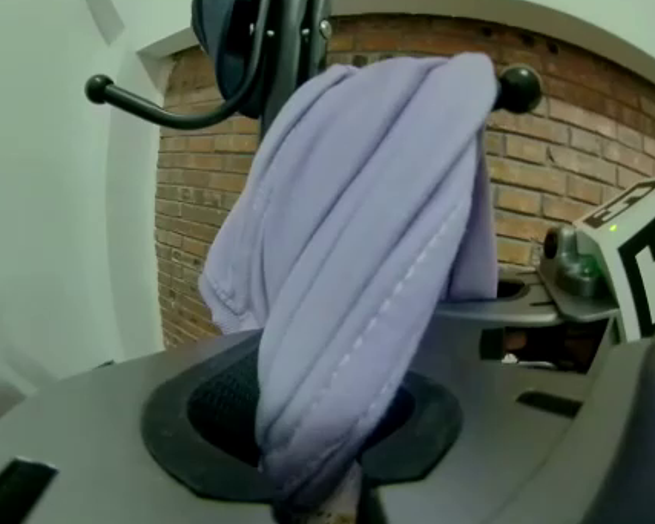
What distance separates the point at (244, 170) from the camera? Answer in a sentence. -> From the viewpoint of this photo, the point at (244, 170) is 59.2 cm away.
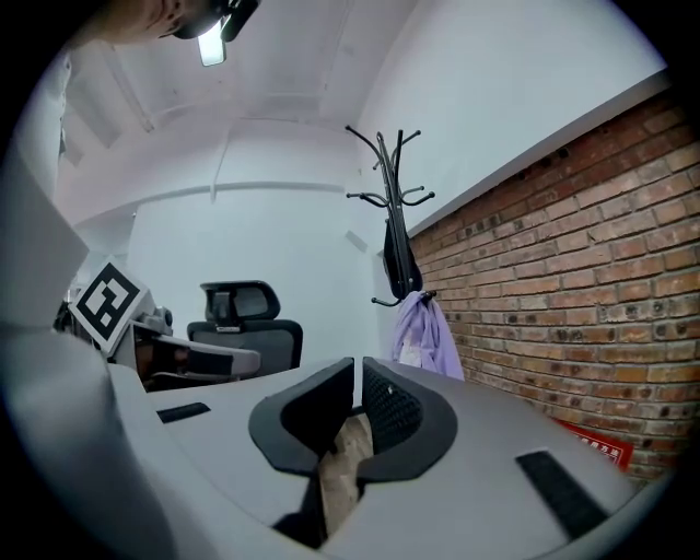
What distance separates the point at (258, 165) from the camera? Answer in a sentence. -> From the viewpoint of this photo, the point at (258, 165) is 127.7 cm away.
